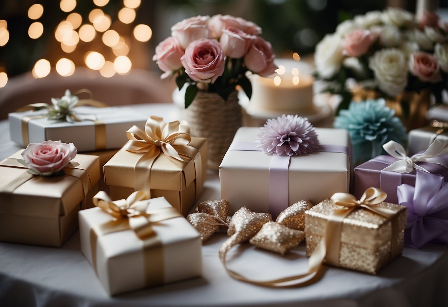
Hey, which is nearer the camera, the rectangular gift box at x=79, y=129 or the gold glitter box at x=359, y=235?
gold glitter box
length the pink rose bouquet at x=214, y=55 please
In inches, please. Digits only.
7.0
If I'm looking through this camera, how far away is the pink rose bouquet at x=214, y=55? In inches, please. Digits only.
37.3
